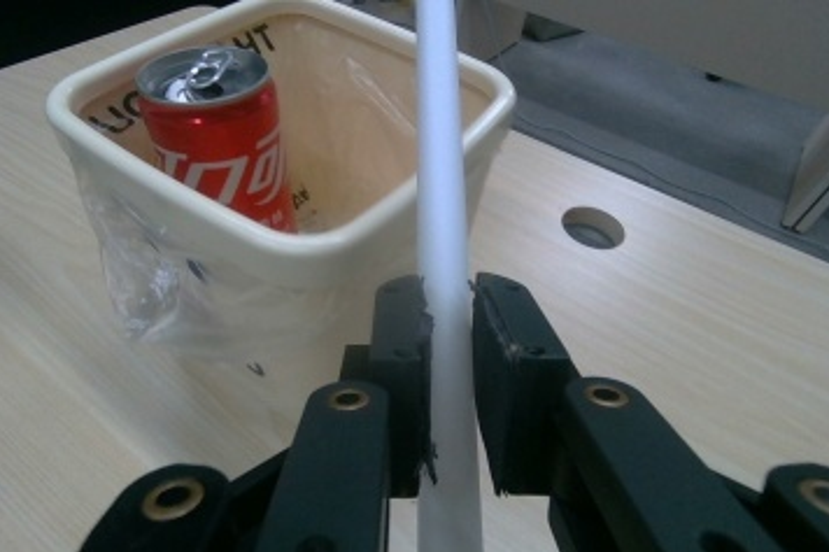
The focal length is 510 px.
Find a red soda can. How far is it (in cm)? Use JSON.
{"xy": [220, 133], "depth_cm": 20.1}
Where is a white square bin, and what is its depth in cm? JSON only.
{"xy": [292, 255], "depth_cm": 15.7}
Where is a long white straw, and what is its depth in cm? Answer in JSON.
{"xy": [443, 220], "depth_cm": 10.8}
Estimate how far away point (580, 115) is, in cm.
175.7
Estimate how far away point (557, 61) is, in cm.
200.9
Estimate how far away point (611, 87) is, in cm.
190.1
